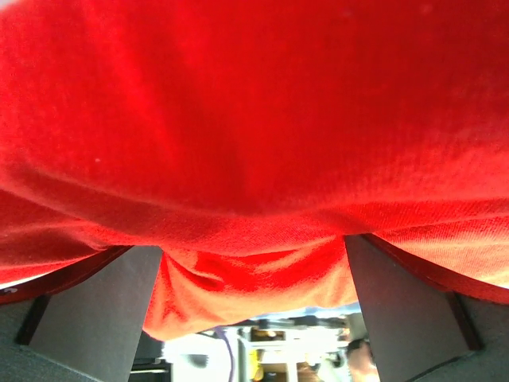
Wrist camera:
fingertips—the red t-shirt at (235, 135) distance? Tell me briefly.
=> The distance separating the red t-shirt at (235, 135) from the fingertips is 63 millimetres.
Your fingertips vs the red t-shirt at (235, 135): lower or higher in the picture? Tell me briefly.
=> The fingertips are lower in the picture.
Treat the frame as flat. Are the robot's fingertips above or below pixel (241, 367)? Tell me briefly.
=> The robot's fingertips appear above pixel (241, 367) in the frame.
